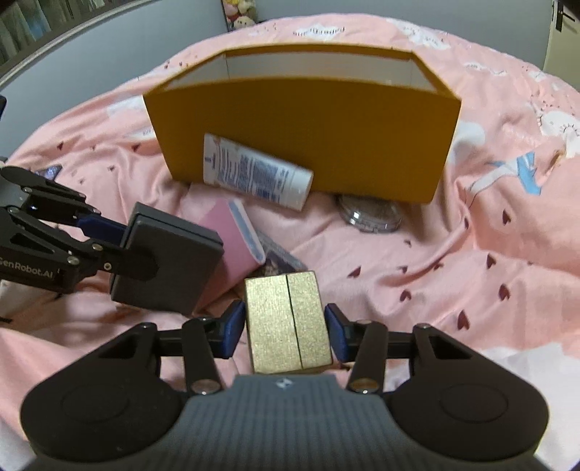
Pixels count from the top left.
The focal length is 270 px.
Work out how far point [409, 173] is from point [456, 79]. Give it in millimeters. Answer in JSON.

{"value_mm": 288}

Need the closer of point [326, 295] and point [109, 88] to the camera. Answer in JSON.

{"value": "point [326, 295]"}

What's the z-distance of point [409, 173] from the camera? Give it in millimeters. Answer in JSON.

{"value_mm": 227}

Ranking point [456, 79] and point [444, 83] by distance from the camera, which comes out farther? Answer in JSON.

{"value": "point [456, 79]"}

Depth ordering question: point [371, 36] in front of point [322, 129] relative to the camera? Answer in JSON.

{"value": false}

